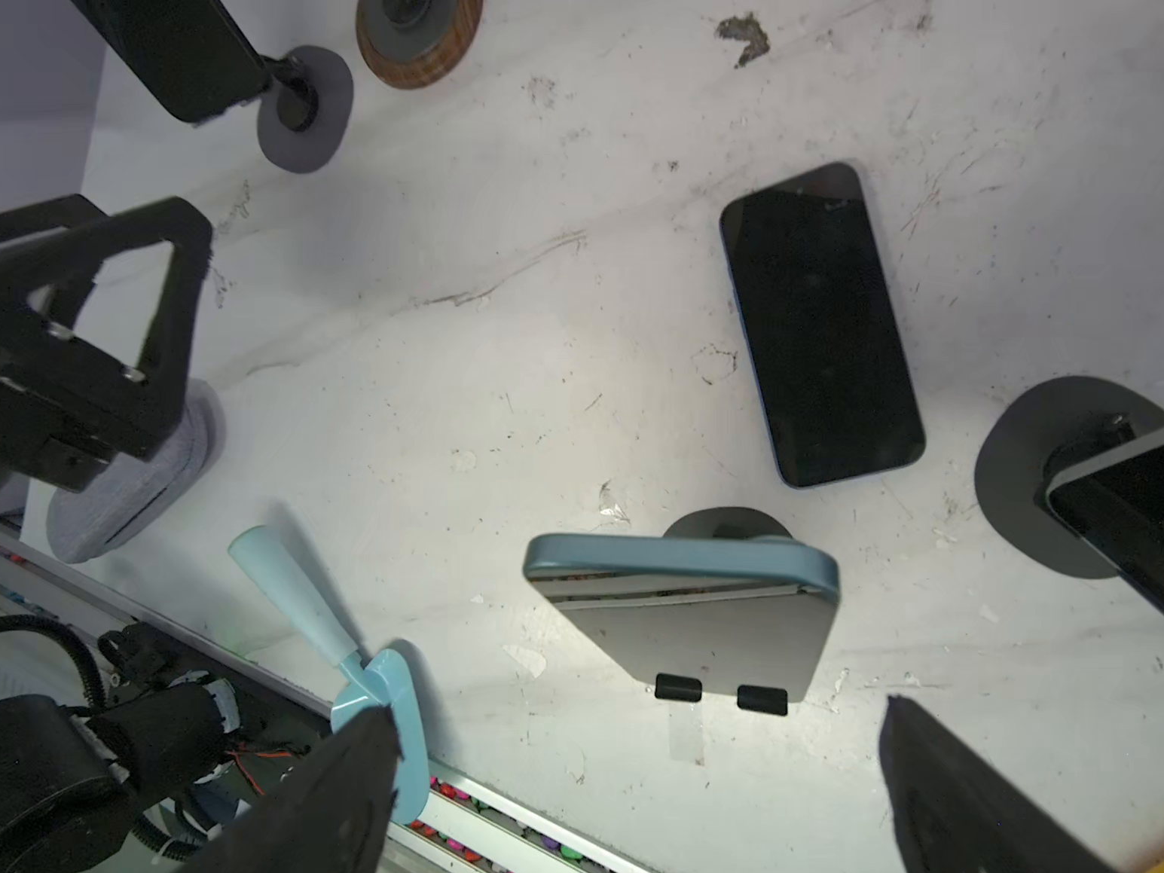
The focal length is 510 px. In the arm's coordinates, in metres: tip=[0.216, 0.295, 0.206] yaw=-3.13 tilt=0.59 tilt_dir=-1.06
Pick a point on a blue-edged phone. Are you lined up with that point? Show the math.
Blue-edged phone: at (680, 603)
Spot straight below the gripper: (732, 552)
Gap right in the picture: about 0.006 m (as if seen from straight overhead; perspective puts the point's pixel left of the landing spot)
Gap up in the picture: about 0.016 m (as if seen from straight overhead; perspective puts the point's pixel below the landing spot)
Picture right, in the arm's axes = (cos(yaw), sin(yaw)) = (cos(-3.13), sin(-3.13)) = (-1.000, -0.012)
Picture up, in the arm's axes = (-sin(yaw), cos(yaw)) = (0.012, -1.000)
Move = gap right * picture right + gap up * picture up = 0.006 * (-1.000, -0.012) + 0.016 * (0.012, -1.000) = (-0.006, -0.016) m
New position = tip + move = (0.216, 0.295) + (-0.006, -0.016) = (0.210, 0.279) m
Distance to move = sqrt((-0.006)^2 + (-0.016)^2) = 0.017 m
Lined up (within 0.02 m)? 0.017 < 0.02, so yes
